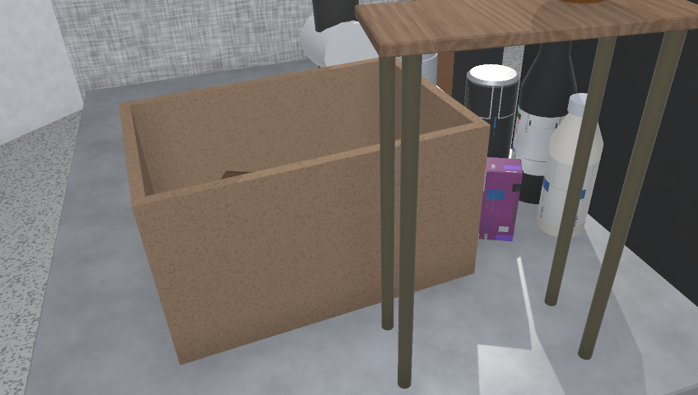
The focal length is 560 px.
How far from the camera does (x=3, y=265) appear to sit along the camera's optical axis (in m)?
2.127

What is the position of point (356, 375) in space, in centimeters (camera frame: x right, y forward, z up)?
(0.7, 48.2, -15.2)

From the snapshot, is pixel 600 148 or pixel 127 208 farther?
pixel 127 208

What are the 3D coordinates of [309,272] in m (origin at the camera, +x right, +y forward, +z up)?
(-0.035, 0.500, -0.067)

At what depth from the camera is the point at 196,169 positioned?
0.618m

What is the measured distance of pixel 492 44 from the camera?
1.025 ft

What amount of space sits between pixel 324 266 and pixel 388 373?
0.351 feet

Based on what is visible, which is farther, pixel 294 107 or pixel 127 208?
pixel 127 208

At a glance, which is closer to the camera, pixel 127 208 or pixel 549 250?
pixel 549 250

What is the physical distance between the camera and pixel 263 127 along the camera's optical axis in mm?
622

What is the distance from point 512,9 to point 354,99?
313 mm

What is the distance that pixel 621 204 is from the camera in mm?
401

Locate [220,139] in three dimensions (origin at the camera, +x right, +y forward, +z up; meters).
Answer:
(-0.139, 0.610, 0.063)

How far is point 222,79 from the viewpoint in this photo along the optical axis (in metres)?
1.065

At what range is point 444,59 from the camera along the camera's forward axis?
191.4 centimetres

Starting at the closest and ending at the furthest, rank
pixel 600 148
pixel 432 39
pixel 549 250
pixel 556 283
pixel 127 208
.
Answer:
pixel 432 39 → pixel 556 283 → pixel 600 148 → pixel 549 250 → pixel 127 208

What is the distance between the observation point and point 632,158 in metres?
0.382

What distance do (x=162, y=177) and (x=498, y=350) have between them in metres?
0.384

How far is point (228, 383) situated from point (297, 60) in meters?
0.785

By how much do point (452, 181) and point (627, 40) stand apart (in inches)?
26.92

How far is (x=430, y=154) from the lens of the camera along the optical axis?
1.583 ft

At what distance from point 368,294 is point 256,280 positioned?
0.383ft

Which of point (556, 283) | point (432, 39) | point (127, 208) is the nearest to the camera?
point (432, 39)
